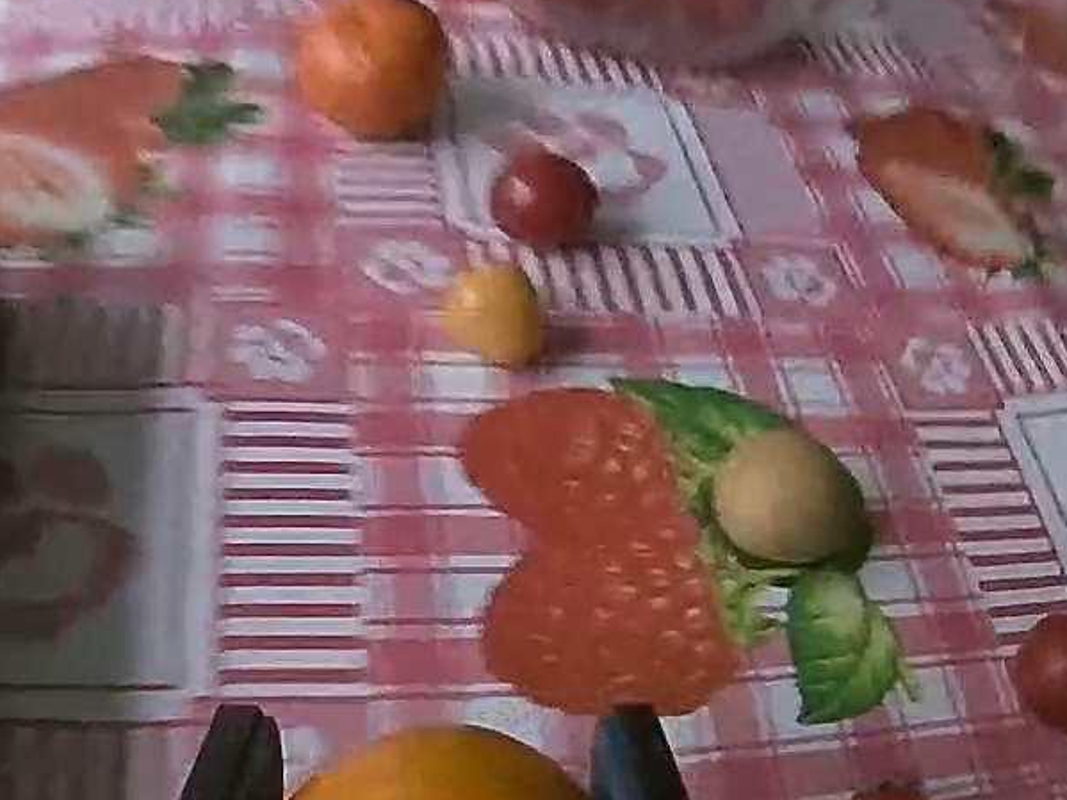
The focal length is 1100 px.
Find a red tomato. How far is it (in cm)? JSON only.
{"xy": [1062, 669], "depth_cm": 18.4}
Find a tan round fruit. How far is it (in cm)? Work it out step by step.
Location: (784, 499)
Edge pixels: (778, 431), (797, 565)
Apparent size = √((797 − 778)² + (565 − 431)²) = 135 px
Actual size ≈ 2.6 cm
Depth = focal length × actual size / apparent size = 1100 × 2.6 / 135 = 21.2 cm
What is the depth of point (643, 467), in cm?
22.3
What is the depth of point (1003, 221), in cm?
29.8
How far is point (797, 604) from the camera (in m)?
0.206
